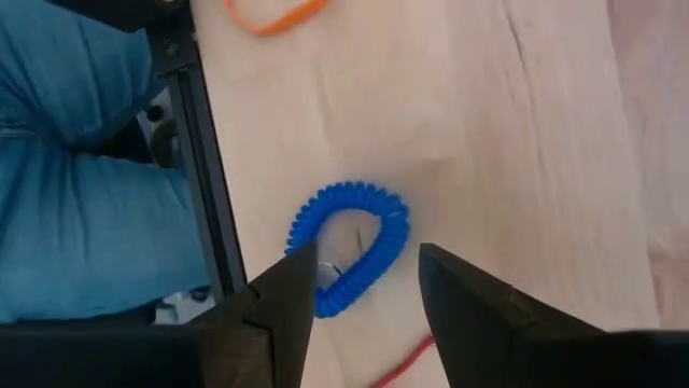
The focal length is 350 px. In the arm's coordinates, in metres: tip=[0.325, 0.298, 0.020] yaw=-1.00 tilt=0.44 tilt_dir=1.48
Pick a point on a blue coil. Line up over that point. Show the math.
Blue coil: at (360, 195)
Going straight down, the gripper lands at: (390, 241)
Gap right in the image: about -0.012 m
Gap up in the image: about 0.017 m
Image right, in the arm's axes = (cos(yaw), sin(yaw)) = (cos(-1.00), sin(-1.00)) = (0.540, -0.841)
Image up, in the arm's axes = (-sin(yaw), cos(yaw)) = (0.841, 0.540)
Move = gap right * image right + gap up * image up = -0.012 * (0.540, -0.841) + 0.017 * (0.841, 0.540) = (0.008, 0.019) m
Target = tip + move = (0.325, 0.298) + (0.008, 0.019) = (0.333, 0.317) m
Distance to move = sqrt(0.008^2 + 0.019^2) = 0.021 m
Lined up to begin with (within 0.02 m)? 0.021 >= 0.02, so no
